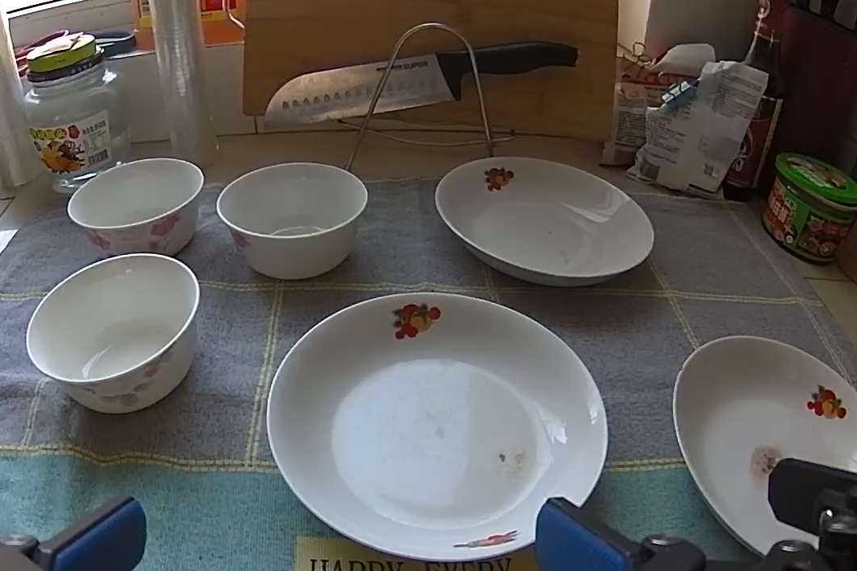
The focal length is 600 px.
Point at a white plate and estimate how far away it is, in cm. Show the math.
Location: (427, 421)
Edge pixels: (267, 426), (606, 426)
Span in the image = 606 - 267 = 339 px
True span ~ 18.1 cm
Distance from the camera = focal length * true span / span in the image = 600 * 18.1 / 339 = 32.0 cm
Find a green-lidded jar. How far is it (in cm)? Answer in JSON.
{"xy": [811, 210], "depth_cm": 43.6}
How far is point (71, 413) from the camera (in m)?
0.35
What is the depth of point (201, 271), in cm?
44.5
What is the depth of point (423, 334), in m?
0.38
